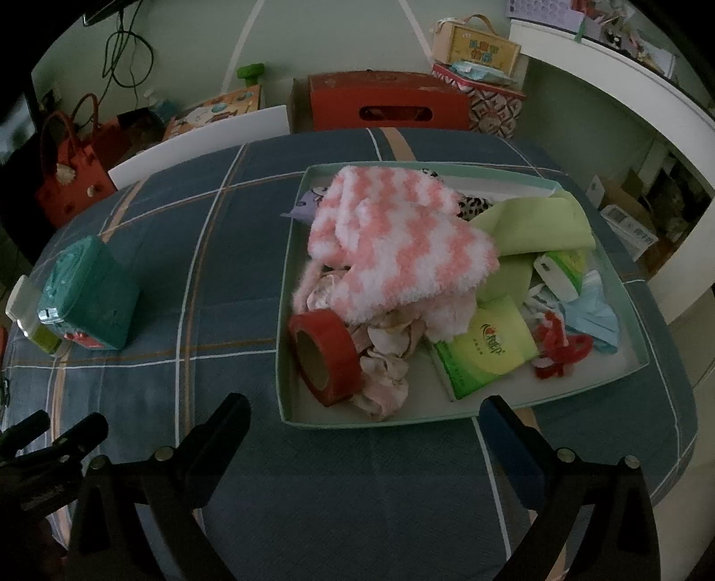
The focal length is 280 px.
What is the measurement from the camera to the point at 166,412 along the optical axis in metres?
0.153

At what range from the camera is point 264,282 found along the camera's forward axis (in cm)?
20.7

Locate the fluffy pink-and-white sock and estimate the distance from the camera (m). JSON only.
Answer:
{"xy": [398, 250], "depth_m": 0.111}

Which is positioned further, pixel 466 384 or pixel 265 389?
pixel 265 389

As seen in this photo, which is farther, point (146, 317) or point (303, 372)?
point (146, 317)

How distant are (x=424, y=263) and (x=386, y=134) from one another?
34.6 cm

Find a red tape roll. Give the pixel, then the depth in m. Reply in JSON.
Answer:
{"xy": [329, 355], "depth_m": 0.125}

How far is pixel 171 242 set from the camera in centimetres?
23.7

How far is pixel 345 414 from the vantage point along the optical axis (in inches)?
6.17

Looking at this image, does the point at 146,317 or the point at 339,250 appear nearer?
the point at 339,250

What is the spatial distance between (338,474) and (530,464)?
4.42 inches

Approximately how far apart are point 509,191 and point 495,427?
0.909ft

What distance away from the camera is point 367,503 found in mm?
132

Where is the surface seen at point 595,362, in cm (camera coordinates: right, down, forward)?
(19.5, 3.9, 16.6)

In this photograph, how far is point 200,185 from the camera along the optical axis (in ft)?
0.948

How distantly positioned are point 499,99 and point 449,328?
0.674 m

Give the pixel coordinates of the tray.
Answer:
(286, 313)

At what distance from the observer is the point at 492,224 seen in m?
0.173

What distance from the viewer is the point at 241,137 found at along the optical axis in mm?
373

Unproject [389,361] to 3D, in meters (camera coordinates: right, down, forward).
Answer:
(0.014, 0.024, 0.144)
